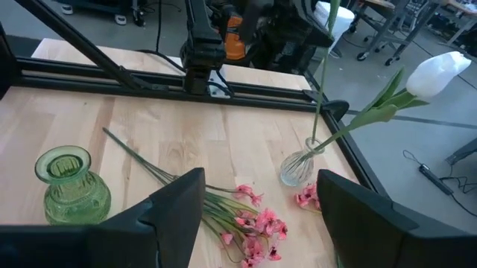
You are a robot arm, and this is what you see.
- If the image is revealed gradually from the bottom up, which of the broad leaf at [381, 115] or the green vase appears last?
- The broad leaf.
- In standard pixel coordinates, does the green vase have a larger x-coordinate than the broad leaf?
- No.
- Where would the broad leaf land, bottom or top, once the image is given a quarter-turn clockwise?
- Bottom.
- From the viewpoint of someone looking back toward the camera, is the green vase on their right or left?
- Right.
